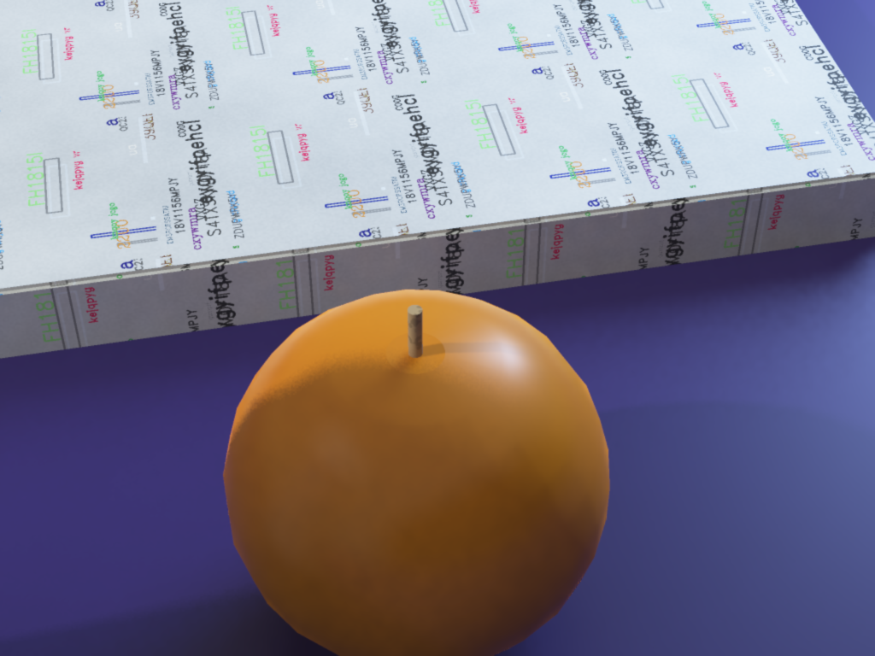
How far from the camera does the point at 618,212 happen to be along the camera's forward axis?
38.3 cm

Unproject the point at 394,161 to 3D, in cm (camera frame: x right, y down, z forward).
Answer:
(-1.0, -4.0, 39.6)

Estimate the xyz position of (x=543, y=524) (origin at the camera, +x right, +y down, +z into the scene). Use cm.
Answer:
(1.8, 3.3, 27.9)

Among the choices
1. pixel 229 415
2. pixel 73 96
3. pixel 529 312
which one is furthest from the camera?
pixel 73 96

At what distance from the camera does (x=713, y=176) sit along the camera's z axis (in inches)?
15.40

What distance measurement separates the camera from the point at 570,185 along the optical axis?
1.275 feet

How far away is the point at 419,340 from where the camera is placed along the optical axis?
281 mm

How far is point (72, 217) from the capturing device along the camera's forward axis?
1.248ft

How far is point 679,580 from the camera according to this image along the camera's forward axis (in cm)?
33.0

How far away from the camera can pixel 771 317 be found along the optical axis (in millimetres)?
385

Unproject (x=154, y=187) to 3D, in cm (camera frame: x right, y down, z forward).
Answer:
(-6.7, -3.3, 38.8)

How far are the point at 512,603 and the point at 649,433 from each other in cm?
8.7

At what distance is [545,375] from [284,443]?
0.047m

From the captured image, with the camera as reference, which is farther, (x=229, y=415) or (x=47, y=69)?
(x=47, y=69)

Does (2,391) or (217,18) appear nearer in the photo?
(2,391)

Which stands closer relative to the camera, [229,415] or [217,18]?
[229,415]

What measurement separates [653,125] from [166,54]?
127mm

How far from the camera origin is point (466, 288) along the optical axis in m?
0.390

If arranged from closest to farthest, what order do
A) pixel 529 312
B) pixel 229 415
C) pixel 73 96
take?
pixel 229 415 → pixel 529 312 → pixel 73 96

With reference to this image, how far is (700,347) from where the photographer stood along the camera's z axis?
378 millimetres

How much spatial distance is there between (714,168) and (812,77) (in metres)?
0.047

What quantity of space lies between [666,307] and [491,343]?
0.359 feet

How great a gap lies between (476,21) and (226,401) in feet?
0.441
